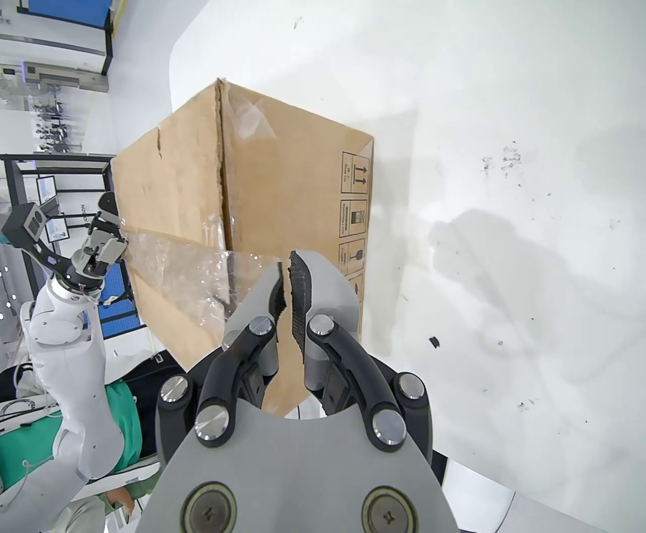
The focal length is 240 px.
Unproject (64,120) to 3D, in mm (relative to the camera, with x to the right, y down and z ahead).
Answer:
(-3559, -2014, 3259)

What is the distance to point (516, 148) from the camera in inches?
6.25

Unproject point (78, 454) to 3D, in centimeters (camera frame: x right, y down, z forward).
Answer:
(-44.9, 38.0, 42.9)

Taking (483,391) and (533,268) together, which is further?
(483,391)

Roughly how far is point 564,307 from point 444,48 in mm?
213

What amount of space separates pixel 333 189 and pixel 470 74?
134mm

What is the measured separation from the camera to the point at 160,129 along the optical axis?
0.593 ft

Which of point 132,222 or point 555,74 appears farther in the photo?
point 132,222

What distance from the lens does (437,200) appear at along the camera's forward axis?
8.00 inches

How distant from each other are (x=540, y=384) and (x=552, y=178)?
15.4 cm

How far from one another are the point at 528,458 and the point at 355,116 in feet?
1.148

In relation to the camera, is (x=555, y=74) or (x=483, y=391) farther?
(x=483, y=391)

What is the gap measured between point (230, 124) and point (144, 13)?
350.7cm

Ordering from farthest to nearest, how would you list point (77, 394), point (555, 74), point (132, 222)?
1. point (77, 394)
2. point (132, 222)
3. point (555, 74)

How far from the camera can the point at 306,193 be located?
175 mm

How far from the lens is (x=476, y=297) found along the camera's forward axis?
0.195m

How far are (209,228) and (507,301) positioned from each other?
8.85 inches

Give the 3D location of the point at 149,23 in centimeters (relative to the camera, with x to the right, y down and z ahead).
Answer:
(-152.6, -225.8, 211.9)

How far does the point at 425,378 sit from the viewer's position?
240 millimetres

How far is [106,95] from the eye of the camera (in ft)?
11.060

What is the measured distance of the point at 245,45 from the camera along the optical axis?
33.4 centimetres

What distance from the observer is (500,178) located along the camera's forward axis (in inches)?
6.63

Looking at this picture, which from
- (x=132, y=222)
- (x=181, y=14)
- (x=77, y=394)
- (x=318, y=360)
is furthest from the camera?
(x=181, y=14)
